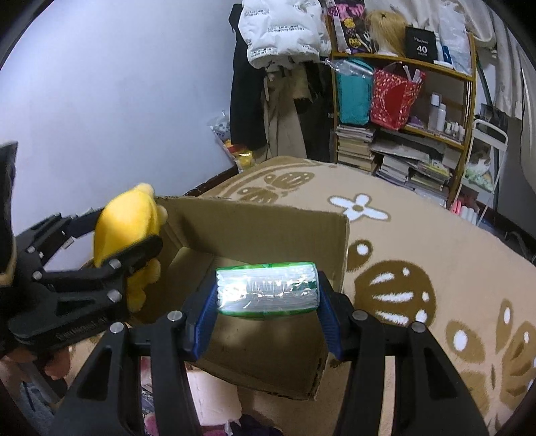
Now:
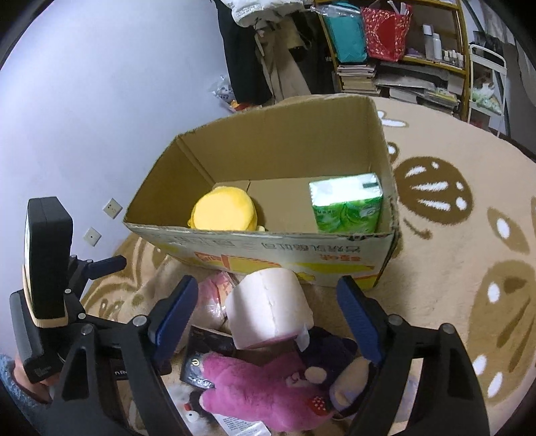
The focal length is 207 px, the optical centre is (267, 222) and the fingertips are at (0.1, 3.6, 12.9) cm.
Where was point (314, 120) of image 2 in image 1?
[286, 226]
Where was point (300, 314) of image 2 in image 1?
[227, 413]
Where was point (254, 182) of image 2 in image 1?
[218, 259]
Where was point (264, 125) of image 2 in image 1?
[233, 215]
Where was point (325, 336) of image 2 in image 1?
[254, 428]
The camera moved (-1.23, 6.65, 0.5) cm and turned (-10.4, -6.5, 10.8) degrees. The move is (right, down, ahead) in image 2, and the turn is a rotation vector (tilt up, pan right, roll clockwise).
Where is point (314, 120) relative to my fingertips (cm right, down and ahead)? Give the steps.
Same point in image 1: (286, 226)
Lens distortion: too large to triangulate
Depth ≈ 18.8 cm
Right of the camera ≈ 4.8 cm
Down from the camera ≈ -10.4 cm
From the fingertips = (right, down, depth) − fingertips = (4.8, -10.4, 18.8) − (0.1, 3.6, 12.9) = (4.7, -14.0, 5.9) cm
Between the fingers? no
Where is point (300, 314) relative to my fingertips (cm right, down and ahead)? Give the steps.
Same point in image 1: (227, 413)
Lens distortion: too large to triangulate
Depth ≈ 13.1 cm
Right of the camera ≈ 2.3 cm
Down from the camera ≈ 6.3 cm
From the fingertips = (right, down, depth) − fingertips = (2.3, 6.3, 13.1) − (0.1, 3.6, 12.9) = (2.2, 2.7, 0.2) cm
Between the fingers? no
